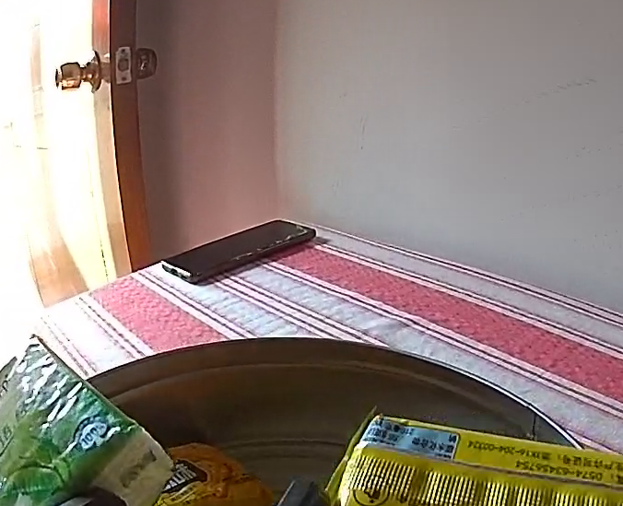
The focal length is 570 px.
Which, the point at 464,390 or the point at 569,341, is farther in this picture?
the point at 569,341

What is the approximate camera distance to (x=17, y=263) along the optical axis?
4.565ft

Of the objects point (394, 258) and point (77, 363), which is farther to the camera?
point (394, 258)

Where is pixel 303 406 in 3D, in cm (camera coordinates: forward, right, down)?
(27.3, -0.5, 7.5)

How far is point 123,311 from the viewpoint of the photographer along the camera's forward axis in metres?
0.48

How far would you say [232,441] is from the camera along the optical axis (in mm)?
271

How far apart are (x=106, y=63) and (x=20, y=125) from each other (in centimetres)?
51.9

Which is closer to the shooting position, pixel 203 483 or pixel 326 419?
pixel 203 483

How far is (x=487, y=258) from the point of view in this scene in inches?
20.44

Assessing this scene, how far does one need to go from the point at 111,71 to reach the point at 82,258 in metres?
0.39

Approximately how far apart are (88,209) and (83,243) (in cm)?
9.0

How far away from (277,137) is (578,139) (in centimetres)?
39.9

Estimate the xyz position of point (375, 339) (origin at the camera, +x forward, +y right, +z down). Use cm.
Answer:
(39.8, 4.5, 6.1)

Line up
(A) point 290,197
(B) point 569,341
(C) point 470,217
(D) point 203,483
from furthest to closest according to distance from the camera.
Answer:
(A) point 290,197 > (C) point 470,217 > (B) point 569,341 > (D) point 203,483

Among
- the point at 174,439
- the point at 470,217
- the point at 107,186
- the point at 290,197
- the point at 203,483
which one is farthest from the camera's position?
the point at 107,186

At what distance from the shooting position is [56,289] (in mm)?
1217

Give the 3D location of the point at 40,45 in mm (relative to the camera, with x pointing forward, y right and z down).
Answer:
(965, -553, -407)

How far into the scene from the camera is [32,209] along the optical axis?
1198mm

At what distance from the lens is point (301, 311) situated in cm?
45.1

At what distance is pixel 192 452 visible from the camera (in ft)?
0.83

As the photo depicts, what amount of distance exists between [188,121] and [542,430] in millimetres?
793

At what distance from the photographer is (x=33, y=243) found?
126.6 cm

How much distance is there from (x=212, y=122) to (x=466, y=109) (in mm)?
444
